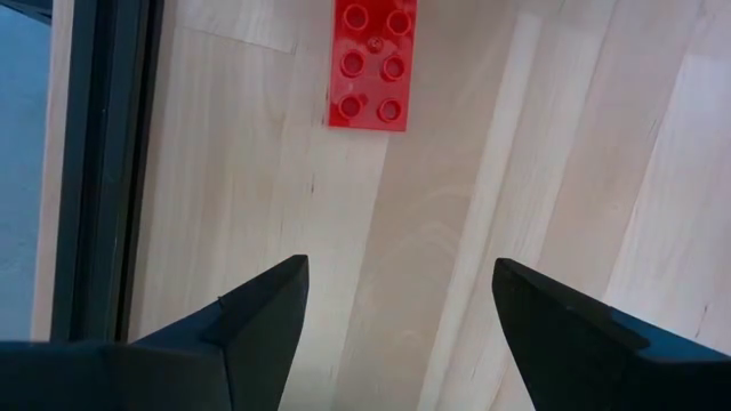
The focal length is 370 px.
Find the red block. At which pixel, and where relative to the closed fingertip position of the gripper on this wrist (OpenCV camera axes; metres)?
[371,63], offset (-0.009, -0.075, 0.032)

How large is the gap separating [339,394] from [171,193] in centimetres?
12.7

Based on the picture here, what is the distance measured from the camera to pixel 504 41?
16.7cm

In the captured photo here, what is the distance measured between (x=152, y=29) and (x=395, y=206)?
0.12 m

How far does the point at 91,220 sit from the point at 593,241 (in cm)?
23.3

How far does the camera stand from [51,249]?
0.15 meters

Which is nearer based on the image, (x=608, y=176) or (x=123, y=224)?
(x=123, y=224)

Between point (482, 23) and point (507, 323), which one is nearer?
point (507, 323)

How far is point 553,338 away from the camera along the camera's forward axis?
0.08 metres

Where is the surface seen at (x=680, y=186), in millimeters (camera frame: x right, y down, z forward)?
(167, -12, 197)

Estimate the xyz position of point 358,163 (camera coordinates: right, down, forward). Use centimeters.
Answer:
(-0.5, -2.1, 16.8)

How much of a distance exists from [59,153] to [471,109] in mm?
169

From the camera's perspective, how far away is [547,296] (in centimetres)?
7.8

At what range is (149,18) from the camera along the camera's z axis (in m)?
0.14

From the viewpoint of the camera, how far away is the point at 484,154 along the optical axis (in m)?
0.18

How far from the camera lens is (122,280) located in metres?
0.16

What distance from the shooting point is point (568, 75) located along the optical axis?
175 mm
